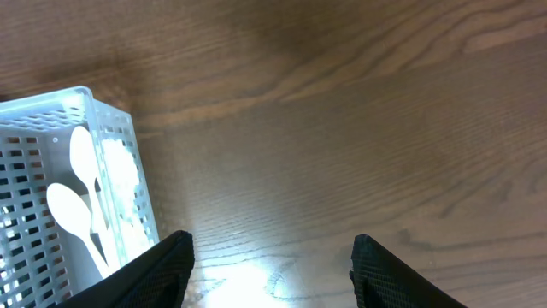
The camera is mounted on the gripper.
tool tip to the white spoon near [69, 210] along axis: 17 cm
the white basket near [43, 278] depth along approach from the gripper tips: 13 cm
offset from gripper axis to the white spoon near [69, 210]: Left 22 cm, down 11 cm
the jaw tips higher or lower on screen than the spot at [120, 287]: Higher
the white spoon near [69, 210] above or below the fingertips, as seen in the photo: Above
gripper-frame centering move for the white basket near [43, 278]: Left 23 cm, down 16 cm
